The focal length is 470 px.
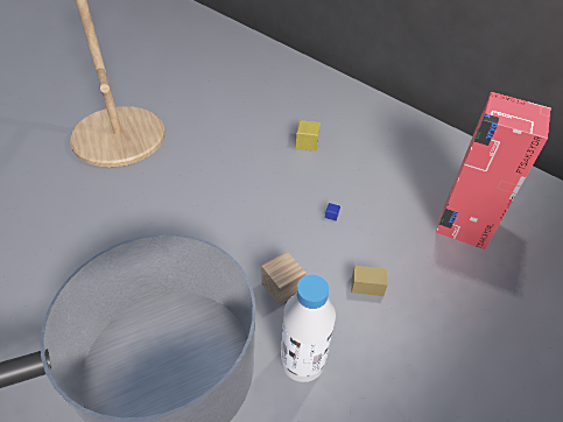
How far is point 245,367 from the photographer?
463mm

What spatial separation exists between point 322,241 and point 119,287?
27.8cm

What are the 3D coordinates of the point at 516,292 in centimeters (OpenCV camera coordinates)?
(32.1, 11.0, 62.6)

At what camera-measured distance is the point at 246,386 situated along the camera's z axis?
0.51 meters

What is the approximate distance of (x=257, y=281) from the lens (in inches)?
24.68

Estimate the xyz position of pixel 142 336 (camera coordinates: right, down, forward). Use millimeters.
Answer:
(-163, 148, 566)

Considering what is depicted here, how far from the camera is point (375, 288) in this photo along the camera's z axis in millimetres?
605

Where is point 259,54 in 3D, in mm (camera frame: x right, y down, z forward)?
(-47, -345, 1025)

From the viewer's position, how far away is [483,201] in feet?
2.02

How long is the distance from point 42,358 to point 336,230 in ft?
1.33

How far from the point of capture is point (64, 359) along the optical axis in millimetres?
488

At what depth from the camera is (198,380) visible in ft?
1.75

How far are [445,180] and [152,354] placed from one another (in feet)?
1.72

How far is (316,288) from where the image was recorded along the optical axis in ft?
1.45

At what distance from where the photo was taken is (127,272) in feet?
1.81
